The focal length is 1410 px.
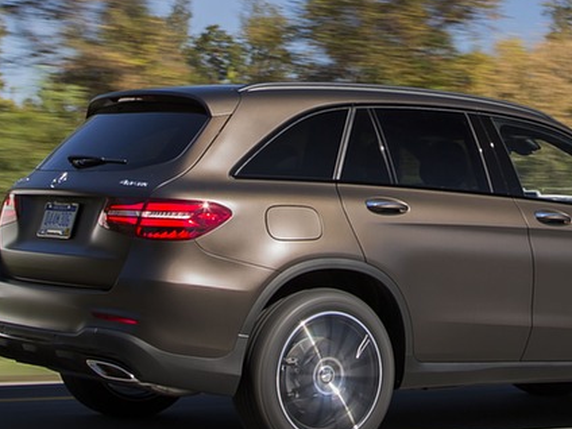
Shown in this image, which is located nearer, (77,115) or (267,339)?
(267,339)

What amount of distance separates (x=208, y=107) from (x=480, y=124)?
1734 mm

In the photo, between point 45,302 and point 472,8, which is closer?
point 45,302

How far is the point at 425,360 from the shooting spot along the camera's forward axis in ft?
24.2

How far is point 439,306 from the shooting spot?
739cm

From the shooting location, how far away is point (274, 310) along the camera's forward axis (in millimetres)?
6900

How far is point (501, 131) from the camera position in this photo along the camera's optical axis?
26.3 feet

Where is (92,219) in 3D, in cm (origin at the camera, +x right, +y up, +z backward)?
(-94, -2, -694)

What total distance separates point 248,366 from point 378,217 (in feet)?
3.38

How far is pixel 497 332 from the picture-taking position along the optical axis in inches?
299

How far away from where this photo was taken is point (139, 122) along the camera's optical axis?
7330mm

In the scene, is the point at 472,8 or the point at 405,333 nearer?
the point at 405,333

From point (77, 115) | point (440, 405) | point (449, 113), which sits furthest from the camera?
point (77, 115)

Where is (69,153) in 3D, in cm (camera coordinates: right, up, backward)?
(-114, 33, -751)

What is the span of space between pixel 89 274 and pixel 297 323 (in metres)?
1.03

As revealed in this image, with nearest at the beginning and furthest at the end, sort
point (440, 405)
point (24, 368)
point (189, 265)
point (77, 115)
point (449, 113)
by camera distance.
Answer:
point (189, 265) → point (449, 113) → point (440, 405) → point (24, 368) → point (77, 115)

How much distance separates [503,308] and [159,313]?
2016 millimetres

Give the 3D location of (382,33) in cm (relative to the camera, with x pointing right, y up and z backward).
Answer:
(185, 348, -2688)

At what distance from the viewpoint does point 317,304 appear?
701 cm

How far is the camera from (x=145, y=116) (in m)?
7.35

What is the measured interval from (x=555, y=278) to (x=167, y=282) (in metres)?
2.36

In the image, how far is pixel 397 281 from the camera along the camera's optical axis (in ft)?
23.8

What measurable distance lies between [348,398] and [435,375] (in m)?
0.56
